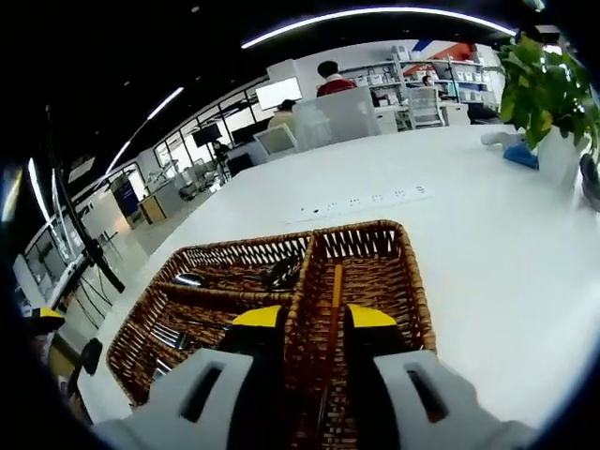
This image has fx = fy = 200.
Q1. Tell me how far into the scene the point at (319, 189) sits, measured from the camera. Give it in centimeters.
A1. 44.4 centimeters

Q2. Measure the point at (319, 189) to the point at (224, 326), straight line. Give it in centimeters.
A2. 34.1 centimeters

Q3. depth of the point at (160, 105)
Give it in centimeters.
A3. 275.5 centimeters

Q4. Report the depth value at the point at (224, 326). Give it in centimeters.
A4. 18.7 centimeters

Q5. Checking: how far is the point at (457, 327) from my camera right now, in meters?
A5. 0.117 meters

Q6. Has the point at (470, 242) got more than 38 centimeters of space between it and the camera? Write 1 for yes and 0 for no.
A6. 0

